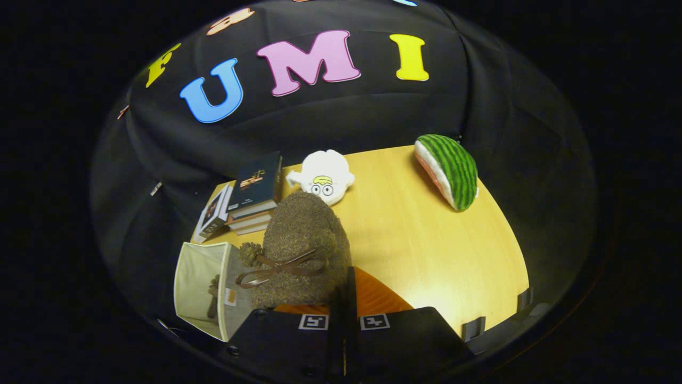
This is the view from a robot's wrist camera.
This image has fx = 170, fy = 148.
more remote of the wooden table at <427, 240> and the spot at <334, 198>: the spot at <334, 198>
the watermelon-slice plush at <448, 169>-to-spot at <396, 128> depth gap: 35.8cm
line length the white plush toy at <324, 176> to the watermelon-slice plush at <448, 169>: 33.7cm
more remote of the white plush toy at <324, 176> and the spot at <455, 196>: the white plush toy at <324, 176>
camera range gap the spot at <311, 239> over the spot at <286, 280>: 2.8cm
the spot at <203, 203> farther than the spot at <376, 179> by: 26.8cm
